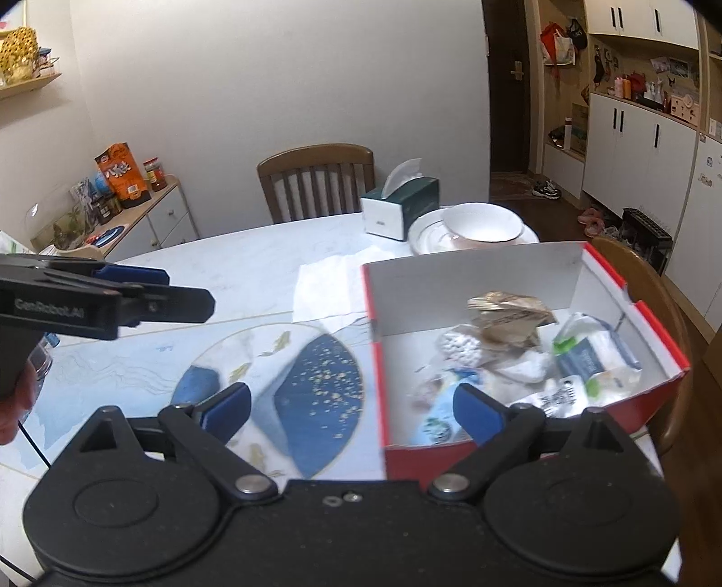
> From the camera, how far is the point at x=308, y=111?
107.9 centimetres.
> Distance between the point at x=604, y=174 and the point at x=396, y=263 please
236.1 centimetres.
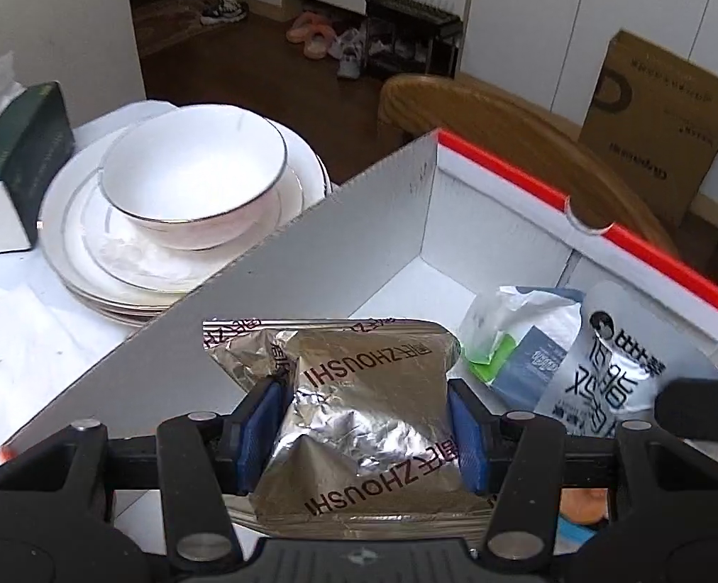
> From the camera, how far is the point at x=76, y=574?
5.1 centimetres.
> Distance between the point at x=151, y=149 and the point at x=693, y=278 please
33.0 centimetres.
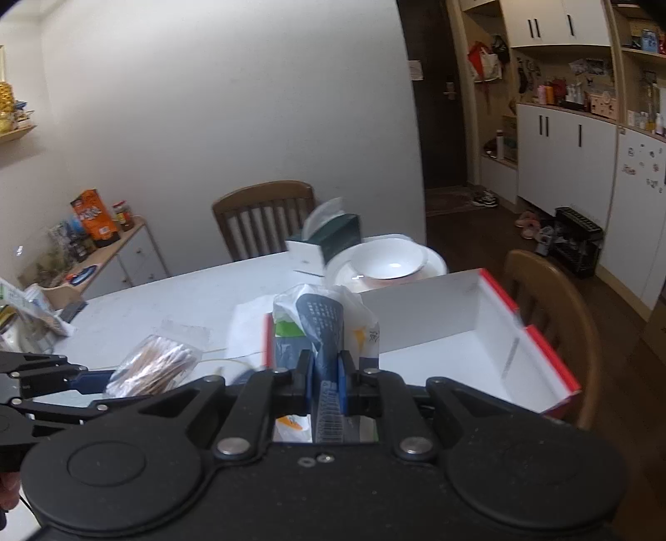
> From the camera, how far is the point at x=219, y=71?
96.1 centimetres.
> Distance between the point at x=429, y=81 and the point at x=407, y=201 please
190.1 centimetres.
